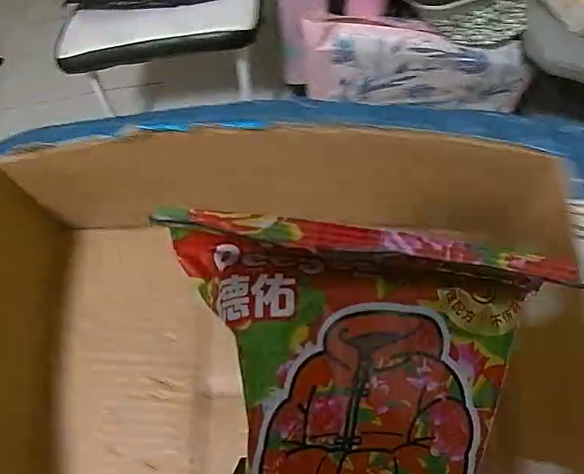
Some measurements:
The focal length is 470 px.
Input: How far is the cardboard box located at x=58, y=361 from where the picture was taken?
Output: 30.1 centimetres.
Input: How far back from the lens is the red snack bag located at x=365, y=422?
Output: 8.2 centimetres.
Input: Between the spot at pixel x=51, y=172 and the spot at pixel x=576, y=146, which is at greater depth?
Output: The spot at pixel x=576, y=146.
